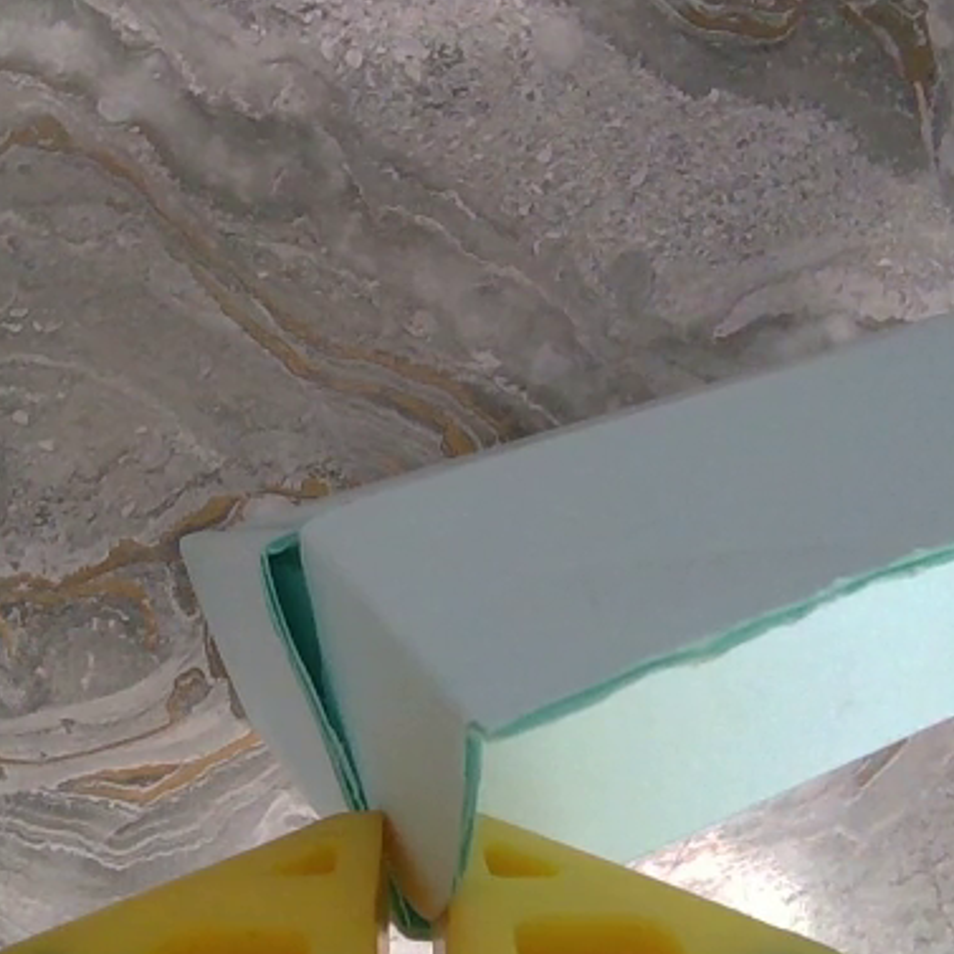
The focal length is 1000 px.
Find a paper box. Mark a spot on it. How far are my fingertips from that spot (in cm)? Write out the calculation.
Where the fingertips would meet: at (408, 871), depth: about 9.3 cm
Paper box: at (603, 633), depth: about 8.0 cm
Forward = object depth - fingertip depth = 8.0 - 9.3 = -1.3 cm
Right of the fingertips: about 1.5 cm
Down from the fingertips: about -2.4 cm
Straight-line distance = sqrt(forward^2 + right^2 + down^2) = sqrt((-1.3)^2 + 1.5^2 + (-2.4)^2) = 3.1 cm
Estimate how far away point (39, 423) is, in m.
0.186
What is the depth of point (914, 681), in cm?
10.3
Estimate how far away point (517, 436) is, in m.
0.211
